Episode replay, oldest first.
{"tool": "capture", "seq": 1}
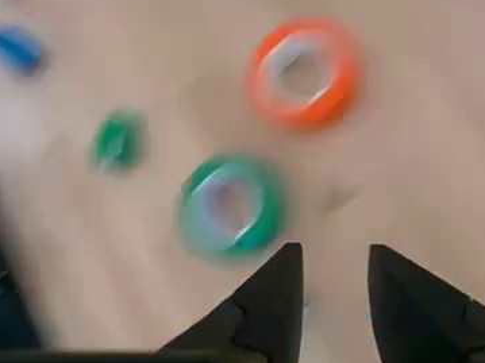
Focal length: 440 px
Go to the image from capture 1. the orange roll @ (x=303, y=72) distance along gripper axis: 19.2 centimeters.
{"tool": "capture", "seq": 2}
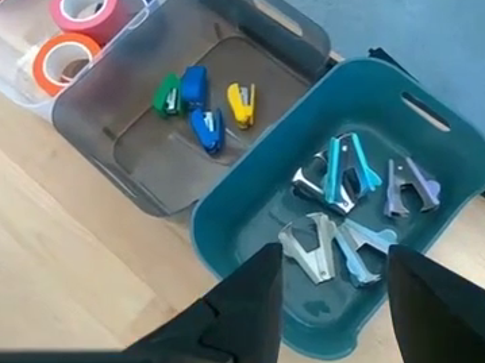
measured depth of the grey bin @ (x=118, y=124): 40.6 centimeters.
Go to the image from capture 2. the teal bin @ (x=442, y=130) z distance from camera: 34.3 centimeters.
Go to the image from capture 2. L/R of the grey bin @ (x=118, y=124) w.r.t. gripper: Left.
